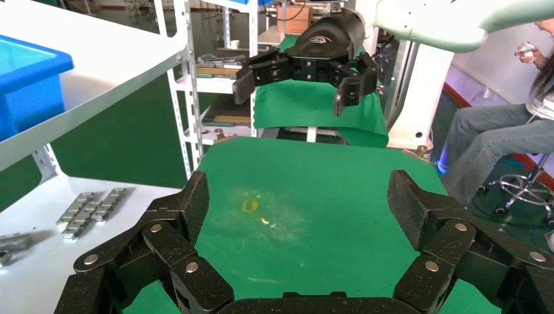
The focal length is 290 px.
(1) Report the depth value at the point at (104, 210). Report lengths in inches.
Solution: The z-distance from the camera to the point at (104, 210) is 25.8 in.
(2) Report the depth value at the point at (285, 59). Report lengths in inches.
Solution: The z-distance from the camera to the point at (285, 59) is 12.3 in.
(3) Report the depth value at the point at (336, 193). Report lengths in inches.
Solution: The z-distance from the camera to the point at (336, 193) is 24.1 in.
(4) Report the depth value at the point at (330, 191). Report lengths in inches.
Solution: The z-distance from the camera to the point at (330, 191) is 24.1 in.
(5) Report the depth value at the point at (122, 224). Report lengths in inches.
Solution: The z-distance from the camera to the point at (122, 224) is 25.3 in.
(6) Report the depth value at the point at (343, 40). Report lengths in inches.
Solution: The z-distance from the camera to the point at (343, 40) is 12.7 in.
